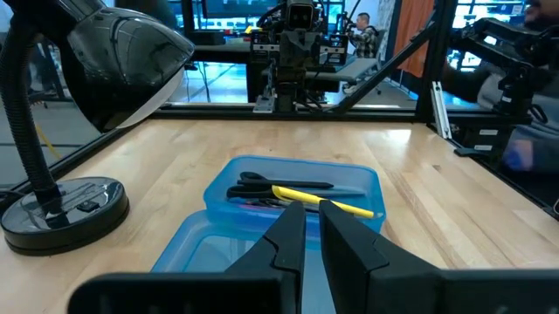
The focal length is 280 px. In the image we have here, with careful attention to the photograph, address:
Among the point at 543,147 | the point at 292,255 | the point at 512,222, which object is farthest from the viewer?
the point at 543,147

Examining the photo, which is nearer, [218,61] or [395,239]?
[395,239]

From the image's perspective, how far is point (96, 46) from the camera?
0.252m

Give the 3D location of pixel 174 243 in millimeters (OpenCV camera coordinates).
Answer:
(-113, 87, 296)

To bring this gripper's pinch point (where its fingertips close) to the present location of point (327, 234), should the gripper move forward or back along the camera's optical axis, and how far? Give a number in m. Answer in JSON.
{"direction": "back", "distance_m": 0.020}

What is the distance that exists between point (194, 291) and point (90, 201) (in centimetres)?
40.3

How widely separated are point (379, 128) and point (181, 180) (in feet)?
1.596

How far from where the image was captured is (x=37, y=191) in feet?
1.167

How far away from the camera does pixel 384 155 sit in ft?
1.850

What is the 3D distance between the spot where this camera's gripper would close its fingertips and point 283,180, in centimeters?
32.8

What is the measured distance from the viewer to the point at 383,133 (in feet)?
2.228

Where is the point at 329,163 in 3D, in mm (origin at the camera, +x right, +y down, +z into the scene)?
(74, 4, 442)

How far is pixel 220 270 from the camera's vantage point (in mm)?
292

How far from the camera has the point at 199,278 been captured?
35 mm

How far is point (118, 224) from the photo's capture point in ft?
1.201

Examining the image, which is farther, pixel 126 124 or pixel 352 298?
pixel 126 124

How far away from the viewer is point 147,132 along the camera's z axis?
683 mm

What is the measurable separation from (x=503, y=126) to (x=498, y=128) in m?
0.014

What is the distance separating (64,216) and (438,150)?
2.112ft

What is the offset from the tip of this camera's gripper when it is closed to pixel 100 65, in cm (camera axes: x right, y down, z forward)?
(-17.3, -10.4, 14.1)

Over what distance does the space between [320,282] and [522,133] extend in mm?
783

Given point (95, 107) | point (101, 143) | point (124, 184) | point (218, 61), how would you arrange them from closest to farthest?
point (95, 107) < point (124, 184) < point (101, 143) < point (218, 61)

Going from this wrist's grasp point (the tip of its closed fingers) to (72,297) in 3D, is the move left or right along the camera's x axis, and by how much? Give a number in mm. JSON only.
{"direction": "left", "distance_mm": 37}

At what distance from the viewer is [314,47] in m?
0.541

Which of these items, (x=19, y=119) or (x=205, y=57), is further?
(x=205, y=57)

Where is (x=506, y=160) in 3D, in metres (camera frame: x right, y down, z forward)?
(0.624, 0.000, 0.779)

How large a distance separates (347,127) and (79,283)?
0.602 metres
